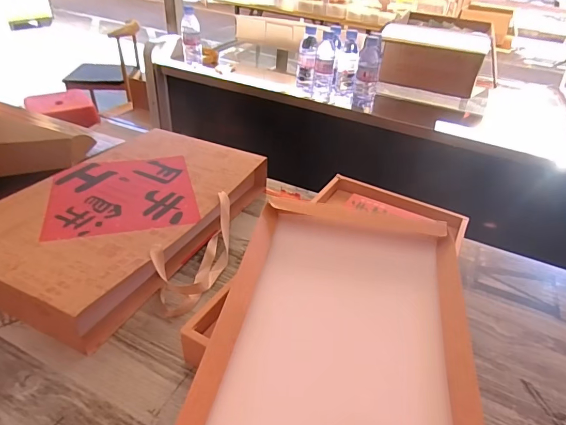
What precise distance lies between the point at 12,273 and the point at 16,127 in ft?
2.417

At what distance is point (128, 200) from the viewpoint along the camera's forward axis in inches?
27.32

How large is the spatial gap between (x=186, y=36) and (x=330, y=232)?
3.204ft

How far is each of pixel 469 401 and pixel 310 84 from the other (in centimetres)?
97.1

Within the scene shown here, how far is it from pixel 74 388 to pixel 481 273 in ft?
2.144

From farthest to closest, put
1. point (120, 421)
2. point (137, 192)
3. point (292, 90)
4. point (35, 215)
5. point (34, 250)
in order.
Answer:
1. point (292, 90)
2. point (137, 192)
3. point (35, 215)
4. point (34, 250)
5. point (120, 421)

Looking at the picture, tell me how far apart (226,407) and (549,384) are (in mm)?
430

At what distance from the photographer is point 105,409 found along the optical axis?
457 millimetres

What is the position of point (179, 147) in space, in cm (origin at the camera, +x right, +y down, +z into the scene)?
(-23.0, -14.6, 86.4)

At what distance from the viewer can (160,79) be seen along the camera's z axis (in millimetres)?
1380

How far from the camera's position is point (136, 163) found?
31.69 inches

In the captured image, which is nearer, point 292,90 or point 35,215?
point 35,215

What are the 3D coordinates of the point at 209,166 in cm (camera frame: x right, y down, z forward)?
(-15.1, -9.6, 80.4)

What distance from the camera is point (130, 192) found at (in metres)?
0.715

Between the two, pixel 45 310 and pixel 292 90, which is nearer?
pixel 45 310

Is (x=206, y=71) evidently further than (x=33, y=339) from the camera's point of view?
Yes

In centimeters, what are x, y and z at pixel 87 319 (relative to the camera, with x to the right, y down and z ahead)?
(-25.8, 14.1, 51.7)

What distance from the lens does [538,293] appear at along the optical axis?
644 millimetres

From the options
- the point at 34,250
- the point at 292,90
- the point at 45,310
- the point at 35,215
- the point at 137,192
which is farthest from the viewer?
the point at 292,90

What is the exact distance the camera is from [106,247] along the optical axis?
0.581 m

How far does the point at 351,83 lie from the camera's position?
1132mm

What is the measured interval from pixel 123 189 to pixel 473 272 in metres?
0.661

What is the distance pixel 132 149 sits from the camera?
2.859 ft
